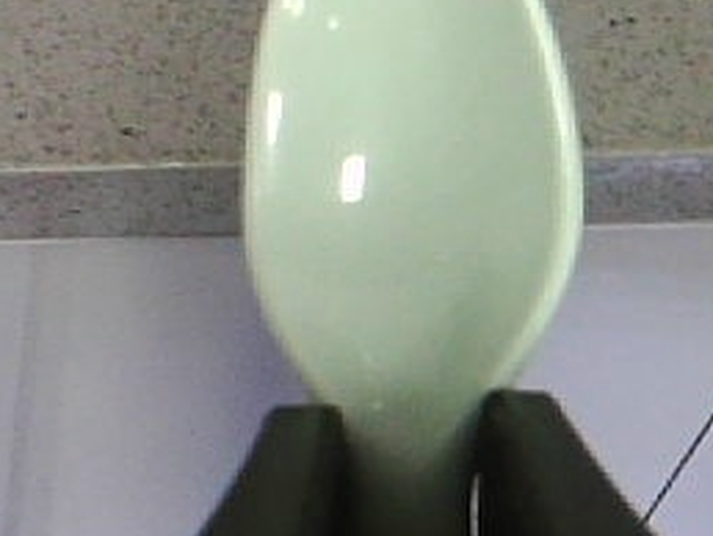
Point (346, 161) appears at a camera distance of 0.128 meters.
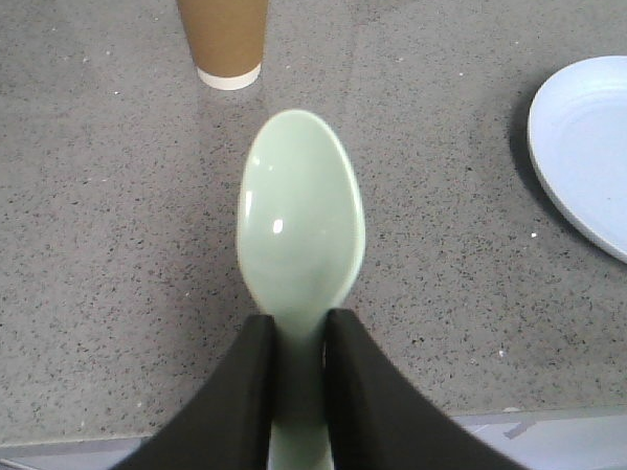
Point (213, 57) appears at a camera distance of 0.422 meters.
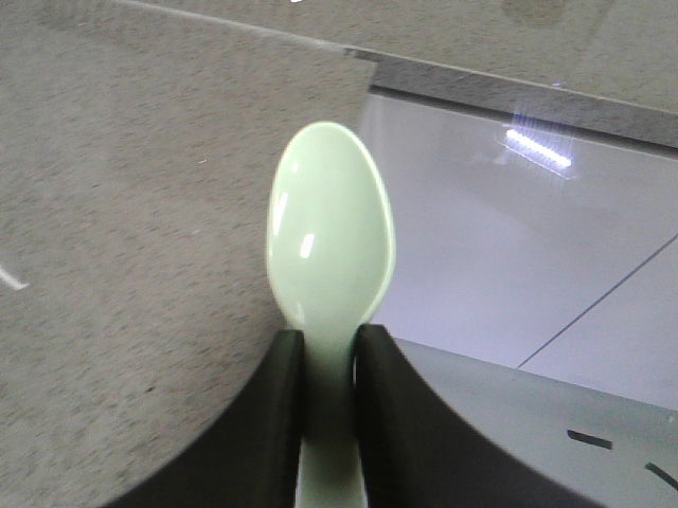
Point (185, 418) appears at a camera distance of 0.318 meters.
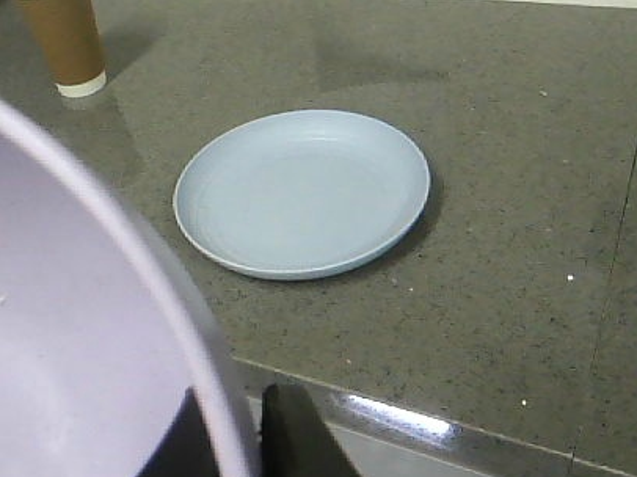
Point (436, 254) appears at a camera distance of 0.643 meters.
